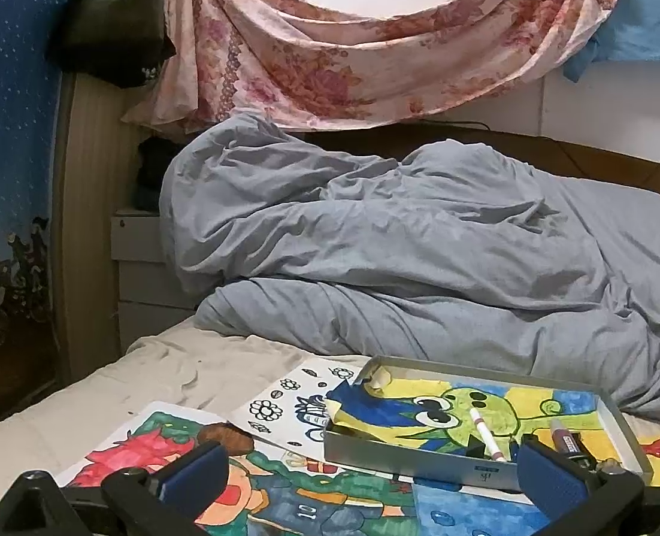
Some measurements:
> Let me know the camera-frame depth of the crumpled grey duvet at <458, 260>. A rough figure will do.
roughly 696 millimetres
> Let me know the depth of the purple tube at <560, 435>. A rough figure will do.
roughly 437 millimetres
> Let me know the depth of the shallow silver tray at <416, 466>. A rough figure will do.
roughly 400 millimetres
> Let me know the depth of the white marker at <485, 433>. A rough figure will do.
roughly 467 millimetres
